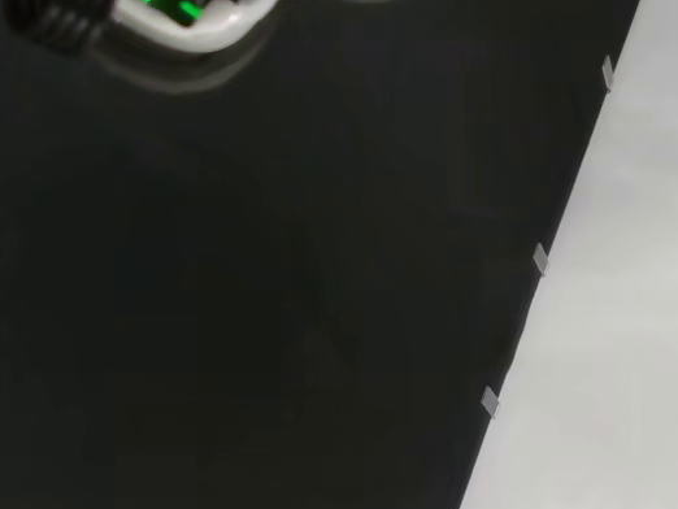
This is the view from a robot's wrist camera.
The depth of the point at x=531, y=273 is 33.4 in.
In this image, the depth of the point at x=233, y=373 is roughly 18.2 in.
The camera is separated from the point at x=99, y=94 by 14.1 in.
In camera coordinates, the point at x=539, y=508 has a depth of 29.9 in.
